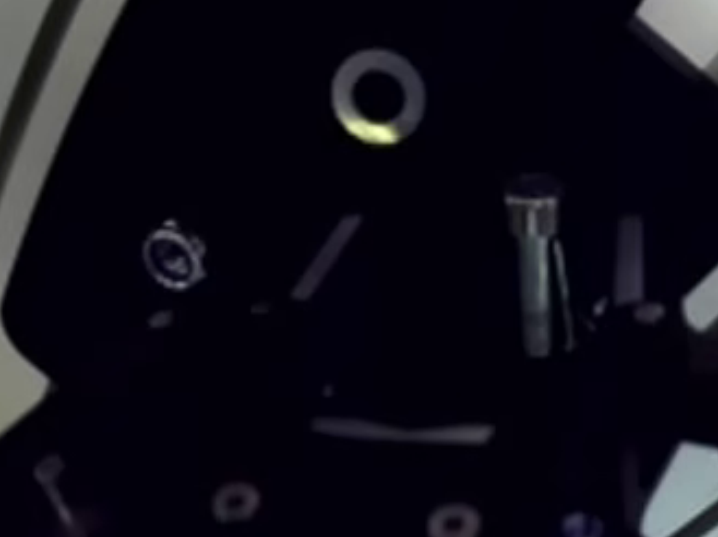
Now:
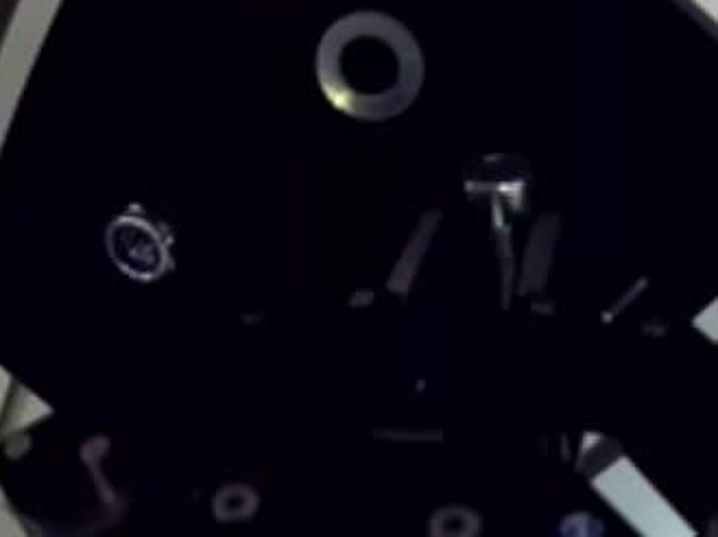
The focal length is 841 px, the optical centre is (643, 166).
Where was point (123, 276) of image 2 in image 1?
[158, 285]
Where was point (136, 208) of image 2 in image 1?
[171, 223]
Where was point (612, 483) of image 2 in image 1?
hidden
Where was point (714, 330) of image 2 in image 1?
[689, 328]
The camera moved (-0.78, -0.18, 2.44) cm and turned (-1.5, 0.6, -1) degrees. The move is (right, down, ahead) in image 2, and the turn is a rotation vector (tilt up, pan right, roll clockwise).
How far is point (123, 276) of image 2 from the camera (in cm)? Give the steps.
In image 1: (158, 285)
Lens distortion: too large to triangulate
Estimated depth ~ 18.0 cm
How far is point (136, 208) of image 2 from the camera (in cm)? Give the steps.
In image 1: (171, 223)
Lens distortion: too large to triangulate
Estimated depth ~ 17.2 cm
